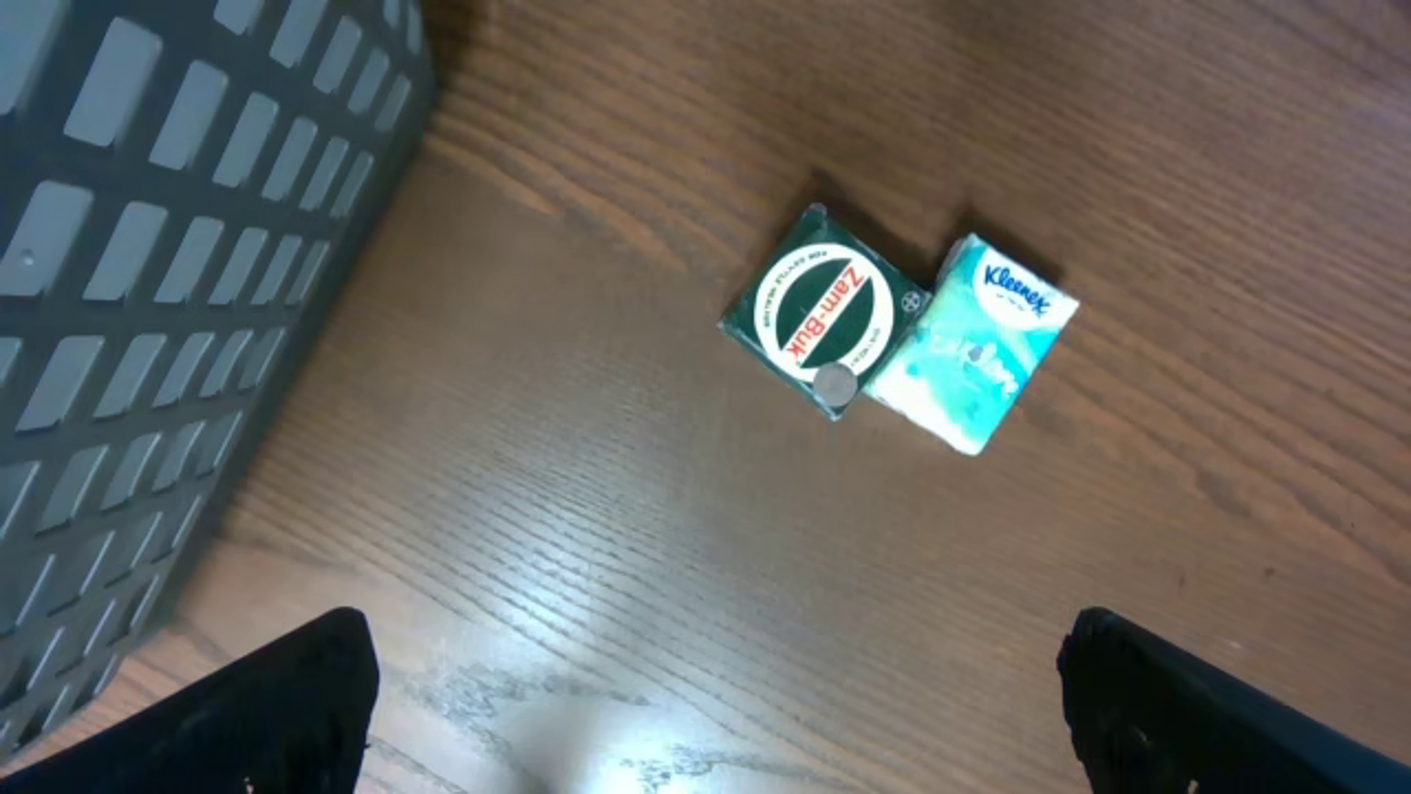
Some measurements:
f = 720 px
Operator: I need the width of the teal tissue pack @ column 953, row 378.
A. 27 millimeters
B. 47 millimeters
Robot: B
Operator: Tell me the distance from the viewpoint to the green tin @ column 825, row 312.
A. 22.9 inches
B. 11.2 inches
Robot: B
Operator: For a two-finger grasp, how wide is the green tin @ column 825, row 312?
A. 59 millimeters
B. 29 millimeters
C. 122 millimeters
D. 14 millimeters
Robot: A
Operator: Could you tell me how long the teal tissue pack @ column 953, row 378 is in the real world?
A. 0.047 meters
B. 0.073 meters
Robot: B
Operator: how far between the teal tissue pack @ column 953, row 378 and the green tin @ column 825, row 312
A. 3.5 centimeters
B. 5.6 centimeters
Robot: B
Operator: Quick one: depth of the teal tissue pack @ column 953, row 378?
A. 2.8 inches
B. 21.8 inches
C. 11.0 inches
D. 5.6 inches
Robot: C
